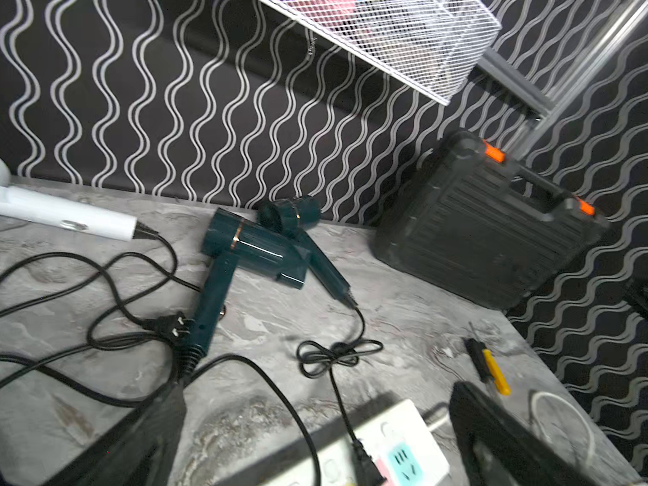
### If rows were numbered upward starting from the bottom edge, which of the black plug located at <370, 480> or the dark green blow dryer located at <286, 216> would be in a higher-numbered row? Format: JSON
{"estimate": "the dark green blow dryer"}

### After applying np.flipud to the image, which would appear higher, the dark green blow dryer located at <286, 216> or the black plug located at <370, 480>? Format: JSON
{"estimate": "the black plug"}

